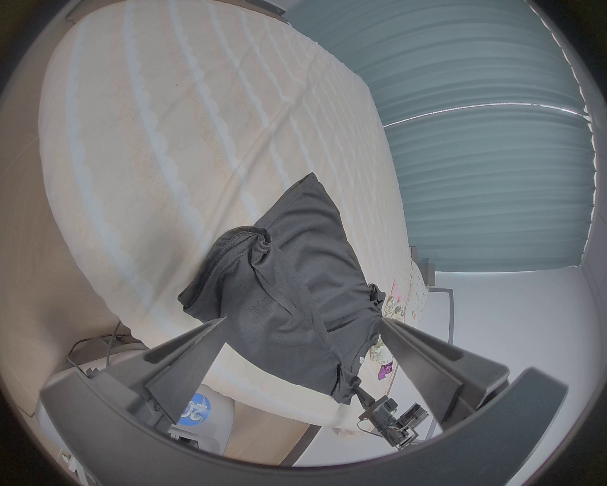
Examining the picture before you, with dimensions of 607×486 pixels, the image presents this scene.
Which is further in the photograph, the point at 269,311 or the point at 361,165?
the point at 361,165

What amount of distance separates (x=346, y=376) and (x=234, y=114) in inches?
23.10

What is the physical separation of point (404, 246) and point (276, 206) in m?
1.20

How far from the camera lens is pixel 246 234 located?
17.9 centimetres

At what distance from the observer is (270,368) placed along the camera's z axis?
0.19m

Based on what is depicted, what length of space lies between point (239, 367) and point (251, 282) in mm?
115

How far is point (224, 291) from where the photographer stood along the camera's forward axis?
0.501 feet

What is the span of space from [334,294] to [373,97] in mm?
1686

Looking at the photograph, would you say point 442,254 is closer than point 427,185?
No

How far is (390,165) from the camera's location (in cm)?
95.1

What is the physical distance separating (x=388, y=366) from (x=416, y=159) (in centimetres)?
162.2

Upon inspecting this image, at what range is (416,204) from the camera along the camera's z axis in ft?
4.77

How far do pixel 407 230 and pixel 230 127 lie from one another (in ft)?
6.57

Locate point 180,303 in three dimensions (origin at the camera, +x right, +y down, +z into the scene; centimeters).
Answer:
(-11.6, 5.8, 13.1)

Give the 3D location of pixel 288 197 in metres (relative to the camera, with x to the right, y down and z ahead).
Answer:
(-0.021, -0.068, 0.239)

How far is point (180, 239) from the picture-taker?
0.443 ft

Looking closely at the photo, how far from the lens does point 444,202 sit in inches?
49.53

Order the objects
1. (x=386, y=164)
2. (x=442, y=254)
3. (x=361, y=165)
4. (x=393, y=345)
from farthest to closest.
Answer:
1. (x=442, y=254)
2. (x=386, y=164)
3. (x=361, y=165)
4. (x=393, y=345)

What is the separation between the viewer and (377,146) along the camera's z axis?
728 mm

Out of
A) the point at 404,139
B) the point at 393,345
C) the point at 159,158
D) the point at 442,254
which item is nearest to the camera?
the point at 393,345

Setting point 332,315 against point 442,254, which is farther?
point 442,254

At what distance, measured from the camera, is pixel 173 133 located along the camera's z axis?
0.12 meters

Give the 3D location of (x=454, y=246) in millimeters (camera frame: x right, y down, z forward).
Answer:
(1683, 30, 1418)
